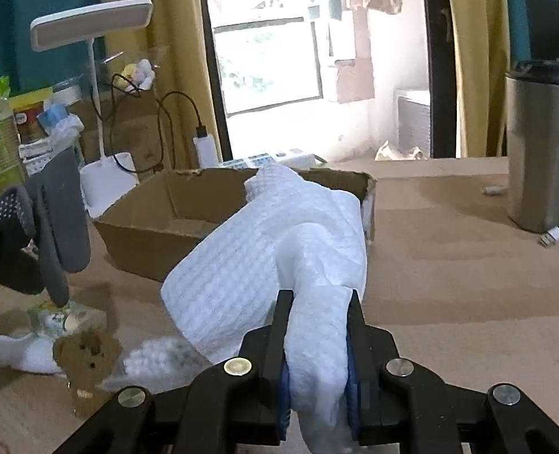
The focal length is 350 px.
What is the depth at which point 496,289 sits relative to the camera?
0.775ft

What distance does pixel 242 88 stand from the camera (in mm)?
2304

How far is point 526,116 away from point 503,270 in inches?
5.54

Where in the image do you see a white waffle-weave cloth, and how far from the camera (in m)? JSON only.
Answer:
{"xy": [252, 262], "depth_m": 0.127}

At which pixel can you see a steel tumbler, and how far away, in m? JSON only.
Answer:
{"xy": [545, 143], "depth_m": 0.239}

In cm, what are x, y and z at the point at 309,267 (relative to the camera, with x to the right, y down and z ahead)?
(1.0, 1.4, 11.6)

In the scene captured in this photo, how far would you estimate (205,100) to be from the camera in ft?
2.15

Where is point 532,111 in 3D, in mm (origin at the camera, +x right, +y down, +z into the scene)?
(220, -100, 236)

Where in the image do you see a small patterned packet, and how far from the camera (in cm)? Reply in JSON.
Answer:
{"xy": [57, 319], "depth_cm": 24.0}

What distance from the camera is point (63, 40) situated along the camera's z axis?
308 mm

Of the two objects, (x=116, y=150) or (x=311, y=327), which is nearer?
(x=311, y=327)

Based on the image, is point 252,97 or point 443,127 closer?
point 443,127

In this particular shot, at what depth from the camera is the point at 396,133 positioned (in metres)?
2.56

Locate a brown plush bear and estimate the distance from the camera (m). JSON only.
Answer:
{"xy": [85, 361], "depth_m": 0.202}

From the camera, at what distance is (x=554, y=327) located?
184 mm

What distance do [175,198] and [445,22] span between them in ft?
3.66

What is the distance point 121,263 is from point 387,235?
28.0cm

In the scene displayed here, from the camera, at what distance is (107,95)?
485 mm

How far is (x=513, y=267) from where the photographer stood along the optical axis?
0.25m

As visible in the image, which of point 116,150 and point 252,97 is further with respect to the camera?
point 252,97

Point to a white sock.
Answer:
(22,350)

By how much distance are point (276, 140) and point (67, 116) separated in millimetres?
2059
